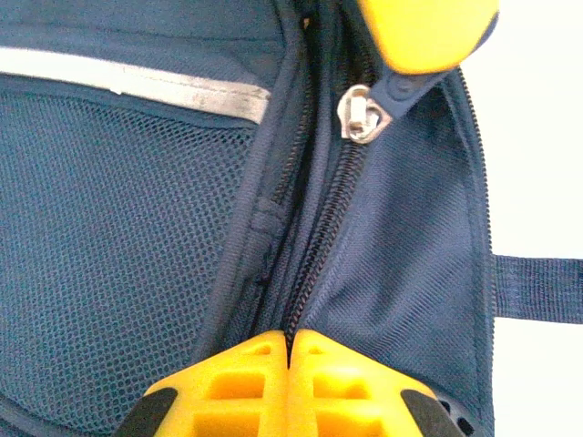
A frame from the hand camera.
If this photo were cropped to just its right half, would most of the backpack seen at column 203, row 199 survive the crop?
No

For someone being photographed and looking back at this camera, is the backpack seen at column 203, row 199 on their left or right?
Right

